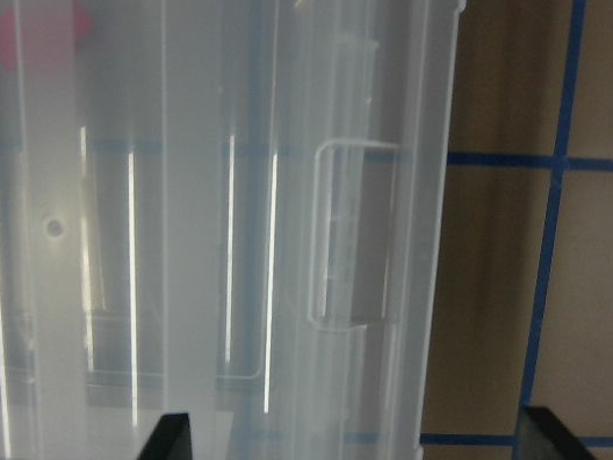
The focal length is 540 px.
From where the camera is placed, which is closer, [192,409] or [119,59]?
[119,59]

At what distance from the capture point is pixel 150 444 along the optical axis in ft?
0.418

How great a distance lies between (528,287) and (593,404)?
12.5 centimetres

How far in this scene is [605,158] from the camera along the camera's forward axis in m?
0.416

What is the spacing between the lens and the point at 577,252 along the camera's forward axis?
1.415ft

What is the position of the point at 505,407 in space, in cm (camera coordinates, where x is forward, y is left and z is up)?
(45.8, -17.1, -15.2)

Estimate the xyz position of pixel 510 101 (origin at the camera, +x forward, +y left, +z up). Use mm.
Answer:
(406, -156, 98)

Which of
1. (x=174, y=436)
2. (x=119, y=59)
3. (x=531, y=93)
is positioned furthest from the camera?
(x=531, y=93)

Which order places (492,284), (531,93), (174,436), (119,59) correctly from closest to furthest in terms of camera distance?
(174,436) → (119,59) → (531,93) → (492,284)

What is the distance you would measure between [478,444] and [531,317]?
12.1 cm

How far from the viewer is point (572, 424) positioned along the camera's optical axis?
463mm

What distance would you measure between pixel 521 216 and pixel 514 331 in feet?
0.319

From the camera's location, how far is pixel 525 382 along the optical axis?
1.489 ft

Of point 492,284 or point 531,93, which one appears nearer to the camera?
point 531,93

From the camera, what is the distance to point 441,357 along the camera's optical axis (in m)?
0.448

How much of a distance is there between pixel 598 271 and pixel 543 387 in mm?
109

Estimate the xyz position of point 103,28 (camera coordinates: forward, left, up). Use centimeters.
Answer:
(37.5, 14.2, 14.1)

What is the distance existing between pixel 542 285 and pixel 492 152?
0.388 feet

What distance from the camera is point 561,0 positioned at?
39.2 centimetres

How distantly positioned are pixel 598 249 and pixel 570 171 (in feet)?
0.228

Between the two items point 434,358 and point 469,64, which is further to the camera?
point 434,358

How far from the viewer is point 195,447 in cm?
43.0

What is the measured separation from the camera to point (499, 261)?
0.432 metres
